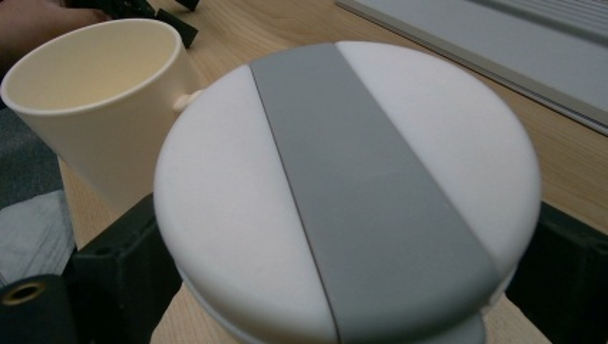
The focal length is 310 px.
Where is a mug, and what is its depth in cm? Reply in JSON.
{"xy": [95, 89], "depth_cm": 17.6}
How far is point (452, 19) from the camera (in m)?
0.291
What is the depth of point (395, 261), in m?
0.053
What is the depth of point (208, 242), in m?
0.058
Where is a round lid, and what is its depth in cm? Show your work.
Position in the image: (347, 184)
Edge pixels: (155, 192), (539, 192)
Span in the image = 539 − 155 = 384 px
Actual span ≈ 7.9 cm
Depth = focal length × actual span ÷ span in the image = 310 × 7.9 ÷ 384 = 6.4 cm
